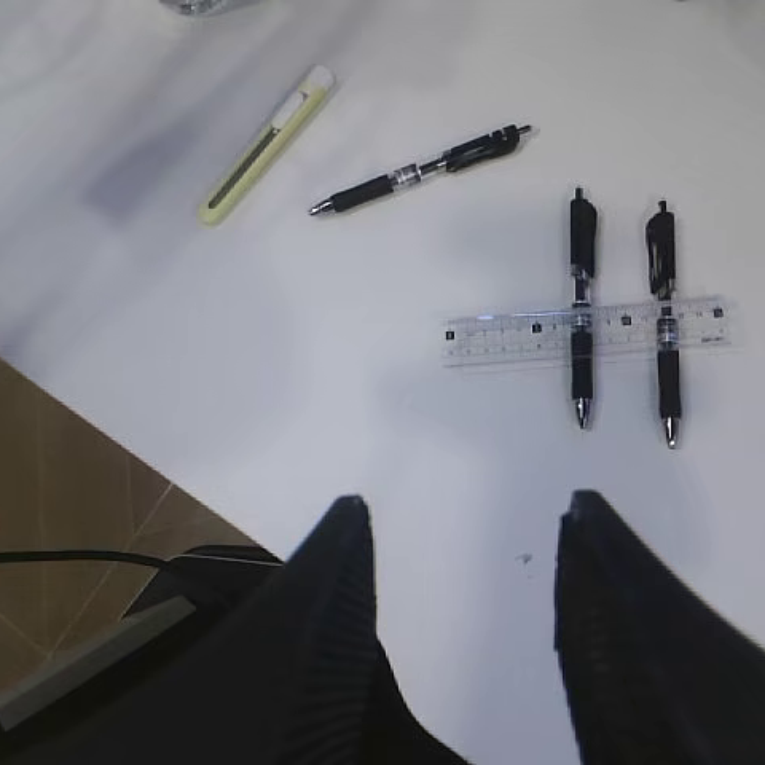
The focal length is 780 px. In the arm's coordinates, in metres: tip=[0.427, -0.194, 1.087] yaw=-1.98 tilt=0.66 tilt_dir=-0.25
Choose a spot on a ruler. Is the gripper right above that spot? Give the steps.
Ruler: pixel (622, 330)
Spot straight below the gripper: (518, 526)
Offset right in the picture ~ 0.061 m
Offset up in the picture ~ 0.107 m
Picture right, in the arm's axes = (cos(yaw), sin(yaw)) = (cos(-1.98), sin(-1.98)) = (-0.398, -0.917)
Picture up, in the arm's axes = (-sin(yaw), cos(yaw)) = (0.917, -0.398)
Move = offset right * picture right + offset up * picture up = 0.061 * (-0.398, -0.917) + 0.107 * (0.917, -0.398) = (0.074, -0.099) m
Target = tip + move = (0.427, -0.194) + (0.074, -0.099) = (0.501, -0.293) m
Distance to move = sqrt(0.074**2 + (-0.099)**2) = 0.124 m
Lined up (within 0.02 m)? 0.124 >= 0.02, so no
